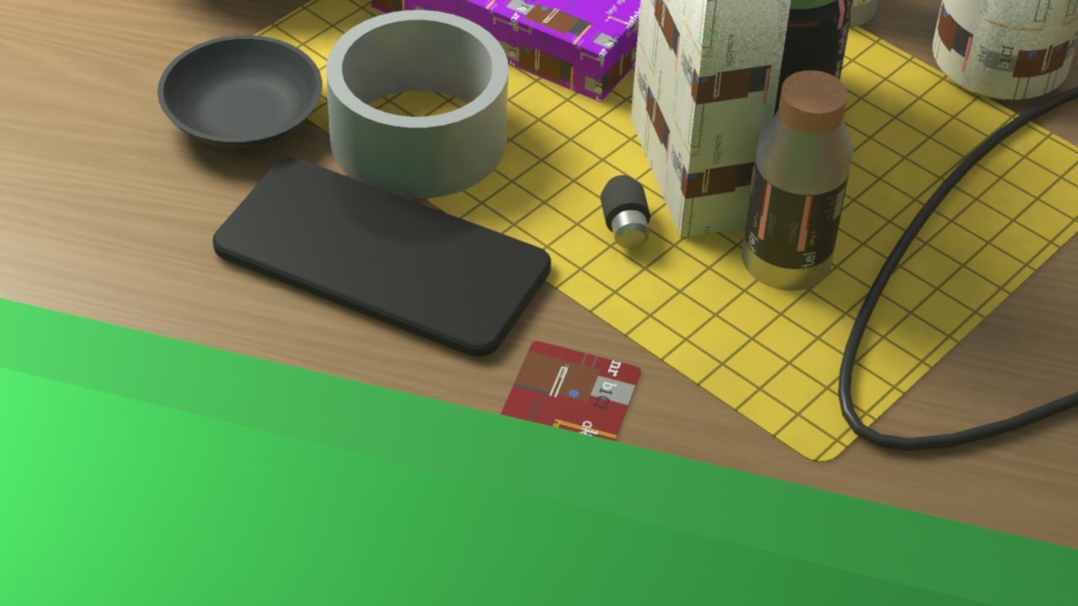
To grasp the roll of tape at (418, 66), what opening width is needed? approx. 89 millimeters
